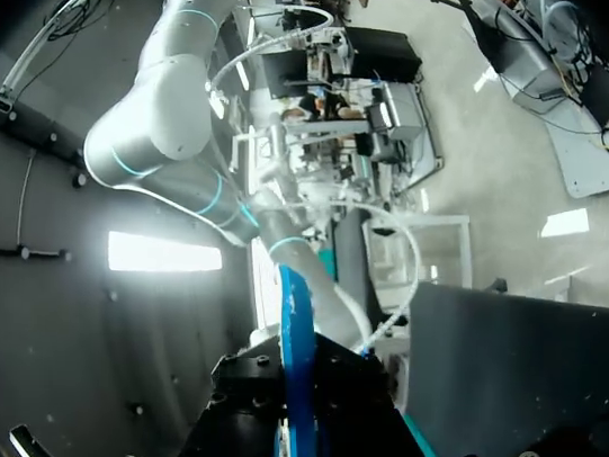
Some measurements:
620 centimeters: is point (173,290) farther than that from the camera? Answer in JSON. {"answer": false}
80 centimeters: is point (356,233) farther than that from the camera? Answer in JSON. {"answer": true}
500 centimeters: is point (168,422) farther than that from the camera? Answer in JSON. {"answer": false}
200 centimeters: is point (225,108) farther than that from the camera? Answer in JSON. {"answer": true}
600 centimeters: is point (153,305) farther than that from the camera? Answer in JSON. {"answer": false}
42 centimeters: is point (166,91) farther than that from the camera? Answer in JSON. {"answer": false}
